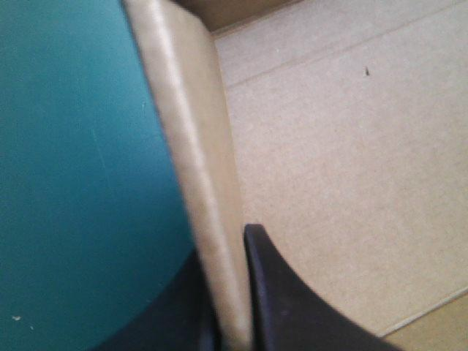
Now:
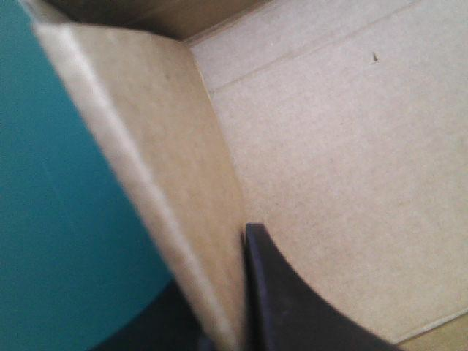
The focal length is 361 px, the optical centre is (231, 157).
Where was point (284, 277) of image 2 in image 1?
on the gripper
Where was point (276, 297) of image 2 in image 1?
on the gripper
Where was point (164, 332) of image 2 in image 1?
on the gripper
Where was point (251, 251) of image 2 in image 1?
on the gripper
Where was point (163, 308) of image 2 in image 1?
on the gripper
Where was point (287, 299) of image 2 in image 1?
on the gripper
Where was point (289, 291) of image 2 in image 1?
on the gripper
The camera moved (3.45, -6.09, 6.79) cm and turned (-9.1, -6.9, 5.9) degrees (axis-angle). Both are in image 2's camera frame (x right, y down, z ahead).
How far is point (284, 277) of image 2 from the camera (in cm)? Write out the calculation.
Match in image 1: it moves with the camera, so can't triangulate
Depth by eye ≈ 8.4 cm
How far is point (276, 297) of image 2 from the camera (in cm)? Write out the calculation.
Match in image 1: it moves with the camera, so can't triangulate
Depth by eye ≈ 7.5 cm
